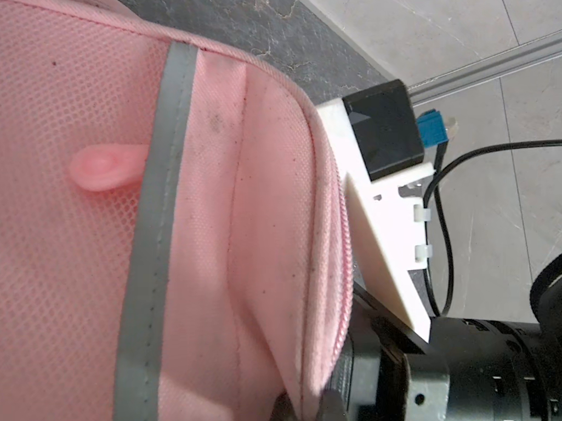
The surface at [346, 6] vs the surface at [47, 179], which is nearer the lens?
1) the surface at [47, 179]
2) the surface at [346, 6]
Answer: 1)
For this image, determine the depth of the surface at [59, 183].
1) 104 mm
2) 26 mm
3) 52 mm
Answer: 1)
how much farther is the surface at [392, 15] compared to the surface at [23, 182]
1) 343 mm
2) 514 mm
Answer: 2)
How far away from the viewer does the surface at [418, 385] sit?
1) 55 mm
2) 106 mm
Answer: 2)
